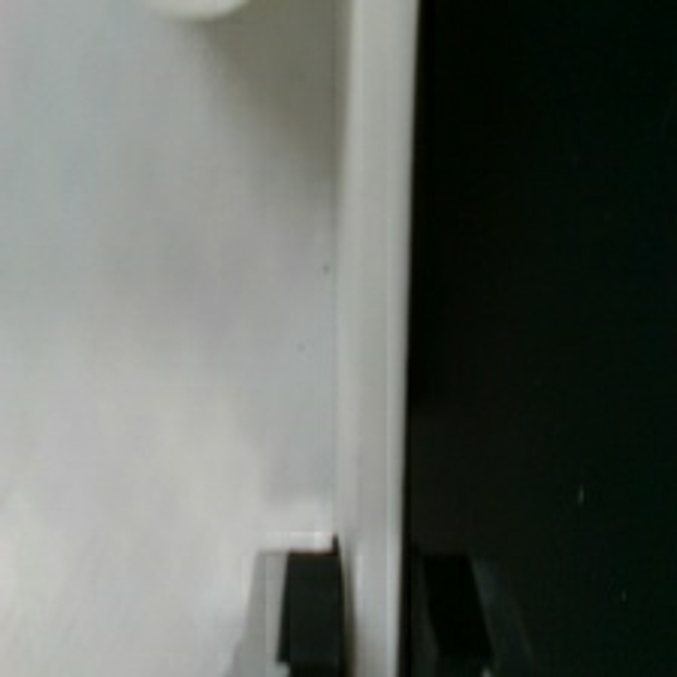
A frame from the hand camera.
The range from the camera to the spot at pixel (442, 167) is 3.5 in.
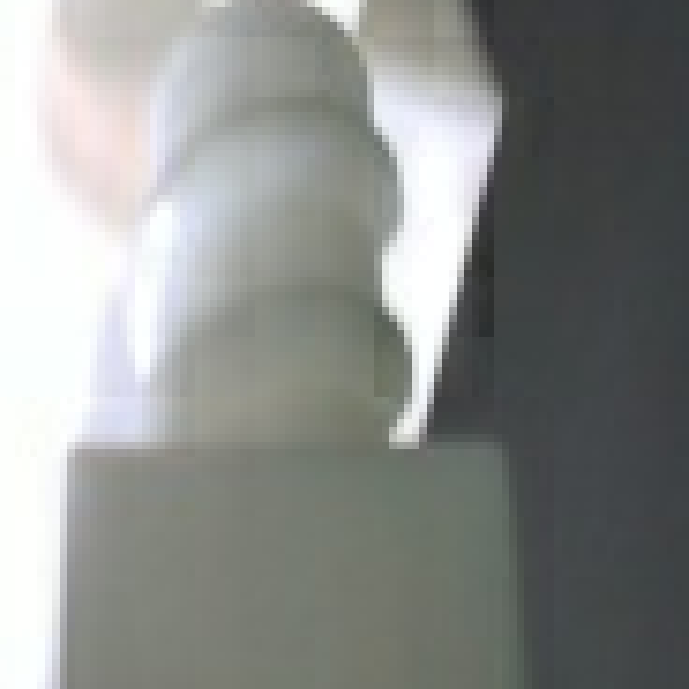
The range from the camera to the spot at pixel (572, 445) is 8.5 in.
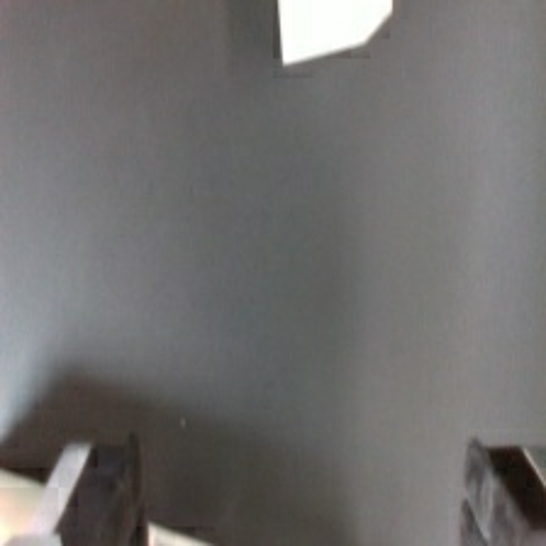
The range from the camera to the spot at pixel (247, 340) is 5.9 in.
